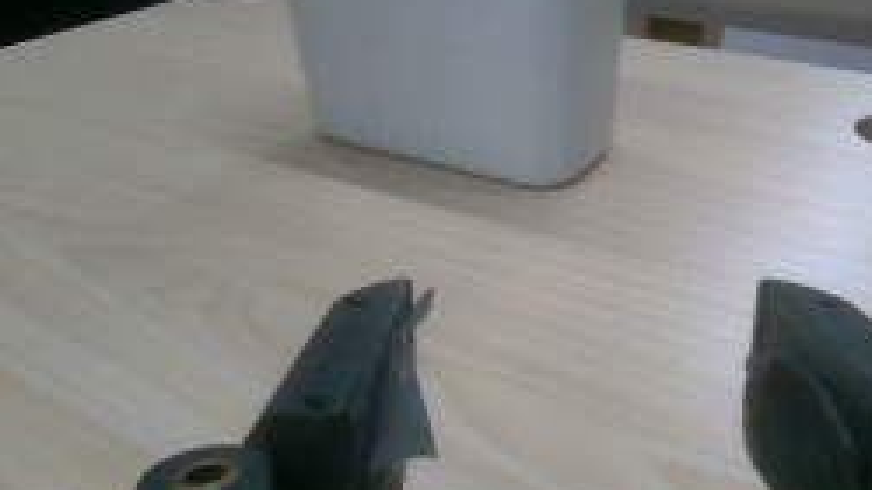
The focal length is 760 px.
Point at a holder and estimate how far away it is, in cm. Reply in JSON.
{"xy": [464, 26], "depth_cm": 29.3}
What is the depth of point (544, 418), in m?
0.213
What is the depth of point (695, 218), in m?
0.303
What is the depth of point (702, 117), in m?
0.387
